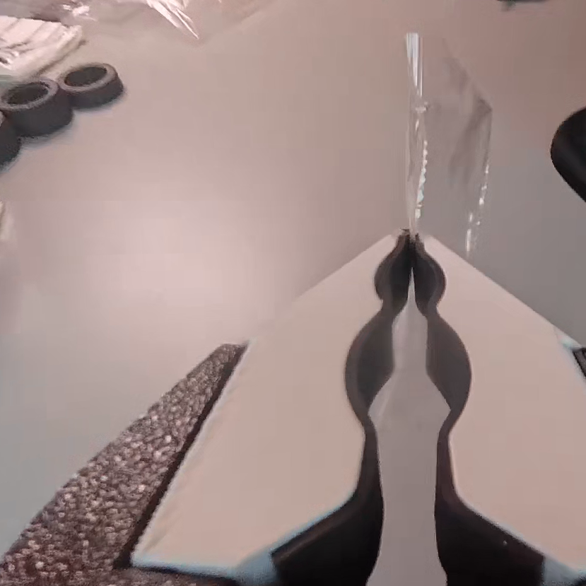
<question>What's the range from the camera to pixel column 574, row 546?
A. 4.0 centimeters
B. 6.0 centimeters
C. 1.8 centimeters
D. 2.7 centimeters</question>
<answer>B. 6.0 centimeters</answer>
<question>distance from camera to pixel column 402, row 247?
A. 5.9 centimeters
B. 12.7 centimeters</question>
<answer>B. 12.7 centimeters</answer>
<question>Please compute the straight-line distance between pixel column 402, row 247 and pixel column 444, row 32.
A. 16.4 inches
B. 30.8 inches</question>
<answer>A. 16.4 inches</answer>
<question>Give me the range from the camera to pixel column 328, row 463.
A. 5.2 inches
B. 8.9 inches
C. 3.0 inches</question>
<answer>C. 3.0 inches</answer>
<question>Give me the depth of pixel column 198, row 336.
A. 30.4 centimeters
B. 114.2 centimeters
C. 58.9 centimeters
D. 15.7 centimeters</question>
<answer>A. 30.4 centimeters</answer>
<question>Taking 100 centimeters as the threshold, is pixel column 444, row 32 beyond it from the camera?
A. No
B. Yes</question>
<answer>A. No</answer>
